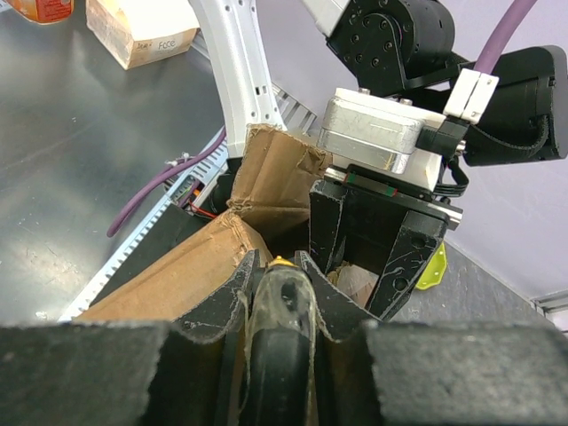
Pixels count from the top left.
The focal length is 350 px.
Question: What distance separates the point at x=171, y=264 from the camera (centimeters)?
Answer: Depth: 21.9cm.

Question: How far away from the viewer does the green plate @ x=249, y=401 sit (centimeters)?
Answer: I can't see the green plate here.

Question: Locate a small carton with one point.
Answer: x=142, y=31

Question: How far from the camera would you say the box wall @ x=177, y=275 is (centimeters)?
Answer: Looks like 21.4cm.

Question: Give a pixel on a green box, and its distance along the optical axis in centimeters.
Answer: I can't spot any green box.

